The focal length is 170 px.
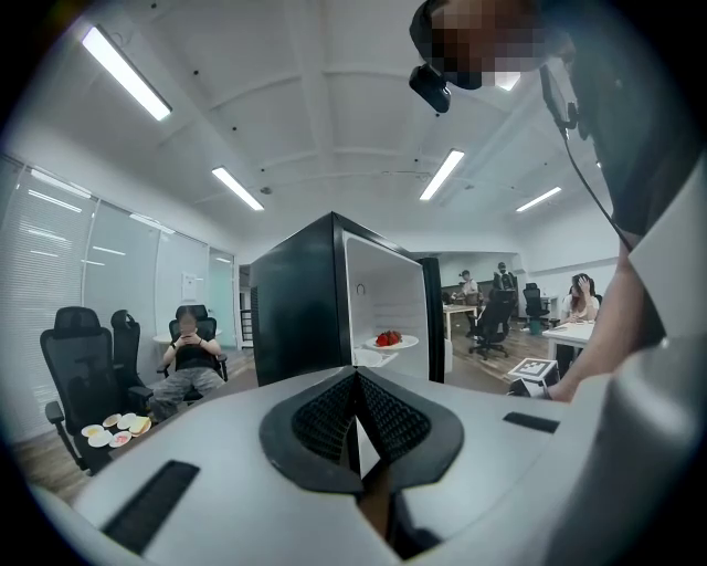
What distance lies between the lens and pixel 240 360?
283.8 centimetres

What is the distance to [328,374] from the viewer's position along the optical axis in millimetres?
97

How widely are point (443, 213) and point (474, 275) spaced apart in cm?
186.8

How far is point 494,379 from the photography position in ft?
1.669

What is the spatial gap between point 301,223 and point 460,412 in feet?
13.564

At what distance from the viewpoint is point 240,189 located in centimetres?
205.6

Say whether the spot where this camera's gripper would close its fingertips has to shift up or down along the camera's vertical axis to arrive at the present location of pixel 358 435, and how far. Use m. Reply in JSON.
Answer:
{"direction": "down", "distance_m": 0.171}

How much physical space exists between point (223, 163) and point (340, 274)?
367.9 cm

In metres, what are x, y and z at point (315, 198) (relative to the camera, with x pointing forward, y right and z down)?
(3.657, -0.894, -2.079)

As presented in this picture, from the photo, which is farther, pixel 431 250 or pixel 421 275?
pixel 431 250

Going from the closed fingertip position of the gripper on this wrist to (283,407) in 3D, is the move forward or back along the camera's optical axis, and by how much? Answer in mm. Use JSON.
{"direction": "back", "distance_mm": 49}

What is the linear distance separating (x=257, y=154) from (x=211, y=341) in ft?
10.051

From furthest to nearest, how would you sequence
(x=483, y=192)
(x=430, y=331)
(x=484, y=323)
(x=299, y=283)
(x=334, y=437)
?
(x=483, y=192) → (x=484, y=323) → (x=430, y=331) → (x=299, y=283) → (x=334, y=437)

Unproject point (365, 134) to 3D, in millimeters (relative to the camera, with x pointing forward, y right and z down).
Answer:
(2197, 196, -2499)

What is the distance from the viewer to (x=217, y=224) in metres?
2.950

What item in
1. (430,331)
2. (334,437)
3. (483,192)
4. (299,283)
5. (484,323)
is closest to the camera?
(334,437)

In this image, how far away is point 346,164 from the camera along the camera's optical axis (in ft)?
9.418

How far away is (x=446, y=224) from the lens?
3695mm

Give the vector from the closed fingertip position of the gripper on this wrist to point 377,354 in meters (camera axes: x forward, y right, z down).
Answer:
(0.267, 0.049, 0.108)

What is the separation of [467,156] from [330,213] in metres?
3.751

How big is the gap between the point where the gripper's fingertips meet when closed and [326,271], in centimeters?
13.3

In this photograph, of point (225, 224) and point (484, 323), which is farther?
point (225, 224)

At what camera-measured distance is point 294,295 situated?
0.260m

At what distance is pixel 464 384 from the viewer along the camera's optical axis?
21.30 inches

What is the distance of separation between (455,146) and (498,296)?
2.697 meters

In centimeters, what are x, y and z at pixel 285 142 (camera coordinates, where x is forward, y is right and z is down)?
(217.7, -112.8, -241.0)

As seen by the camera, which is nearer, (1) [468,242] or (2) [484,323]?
(2) [484,323]
